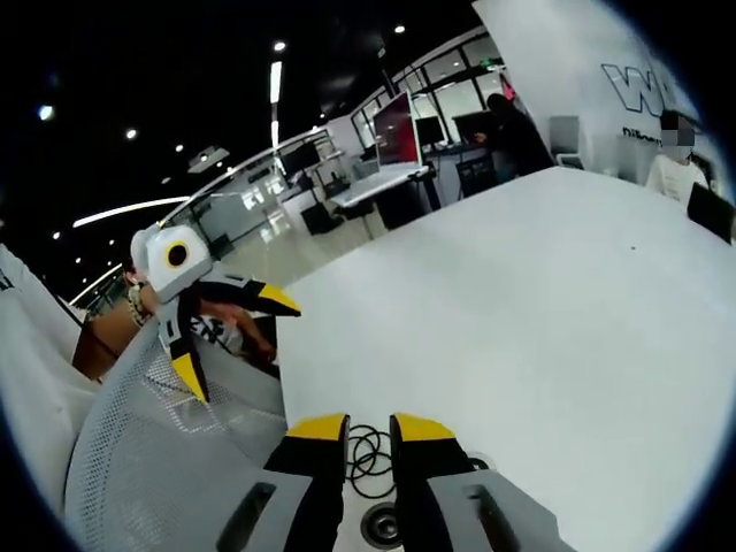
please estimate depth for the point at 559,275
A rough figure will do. 27 cm
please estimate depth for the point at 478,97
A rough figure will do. 232 cm
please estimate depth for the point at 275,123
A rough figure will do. 343 cm
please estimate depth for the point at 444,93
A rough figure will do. 273 cm
